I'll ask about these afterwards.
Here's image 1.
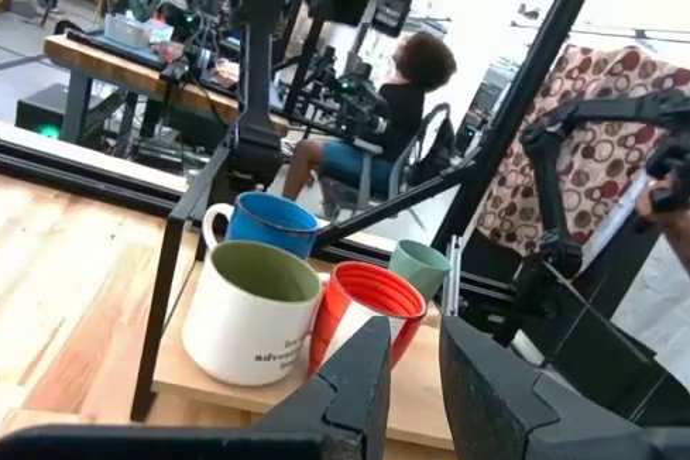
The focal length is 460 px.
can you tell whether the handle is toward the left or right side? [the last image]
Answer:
left
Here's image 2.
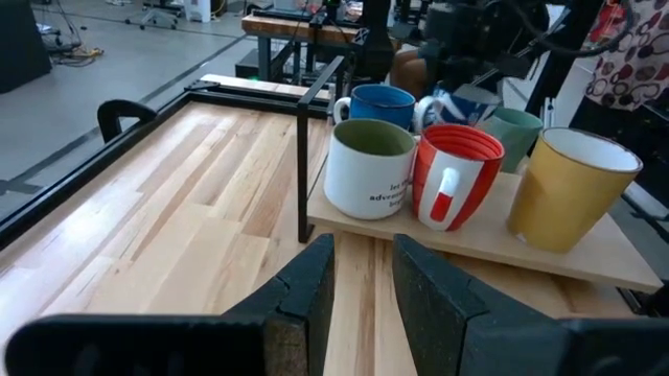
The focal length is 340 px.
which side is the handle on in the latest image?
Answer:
right
